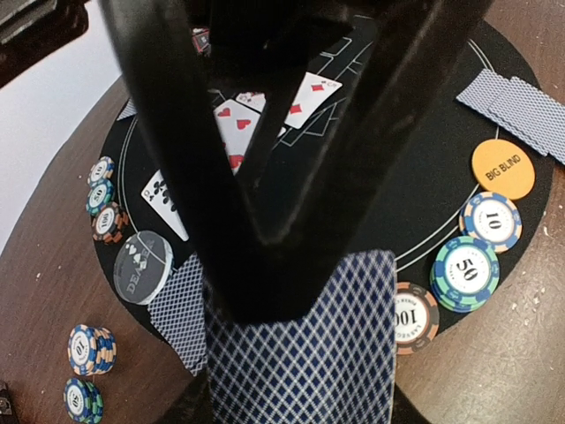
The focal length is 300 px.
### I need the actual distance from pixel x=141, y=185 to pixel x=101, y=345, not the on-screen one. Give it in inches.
Approximately 6.0 inches

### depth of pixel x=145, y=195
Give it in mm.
Approximately 254 millimeters

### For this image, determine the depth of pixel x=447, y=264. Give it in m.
Approximately 0.149 meters

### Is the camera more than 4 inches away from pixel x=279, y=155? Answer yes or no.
Yes

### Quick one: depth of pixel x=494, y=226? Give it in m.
Approximately 0.151 meters

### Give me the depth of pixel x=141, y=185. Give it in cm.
Approximately 26.2 centimeters

